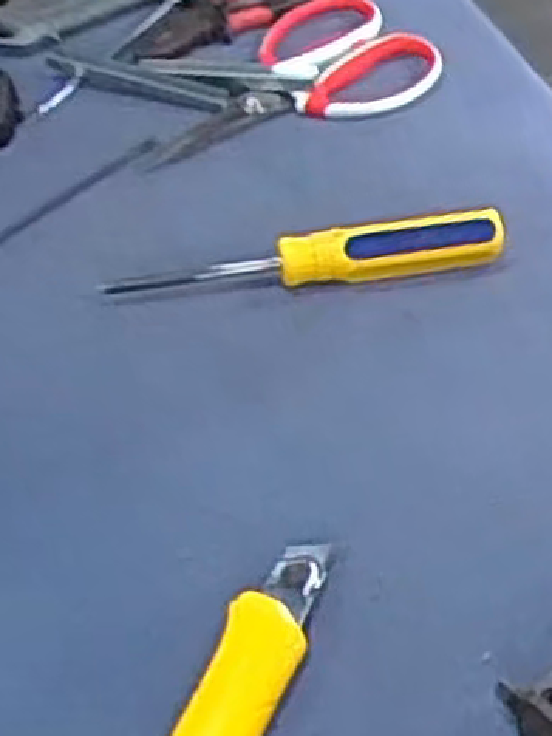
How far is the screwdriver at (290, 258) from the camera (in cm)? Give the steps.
Opposite edges: (100, 290), (507, 233)
Real size across the view: about 20.2 cm
Size in the image = sqrt((507 - 100)^2 + (290 - 233)^2) = 411 px
Focal length: about 1170 px
Distance from the camera = focal length * real size / size in the image = 1170 * 20.2 / 411 = 57.5 cm
